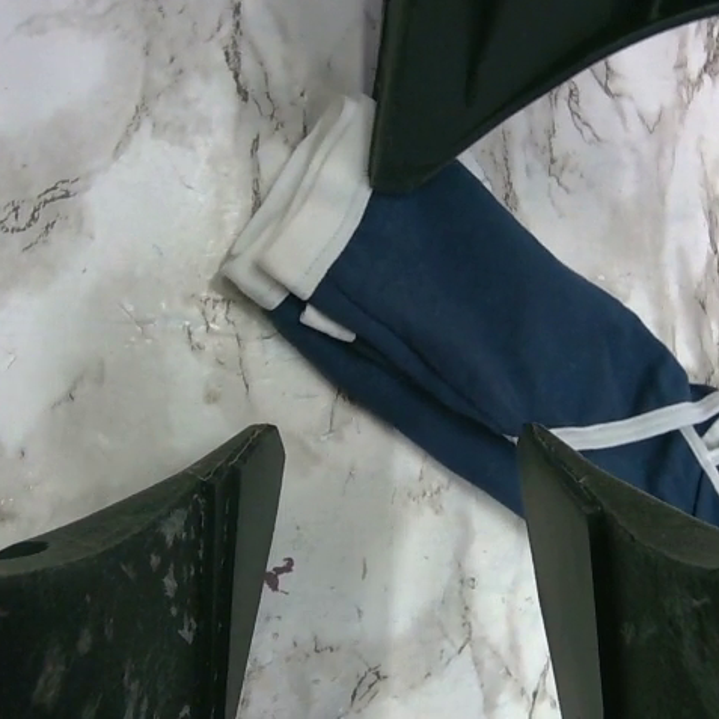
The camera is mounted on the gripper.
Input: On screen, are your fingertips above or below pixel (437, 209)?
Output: Below.
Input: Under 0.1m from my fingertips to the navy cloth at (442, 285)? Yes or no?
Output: Yes.
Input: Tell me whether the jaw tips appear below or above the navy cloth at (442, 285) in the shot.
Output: Below.
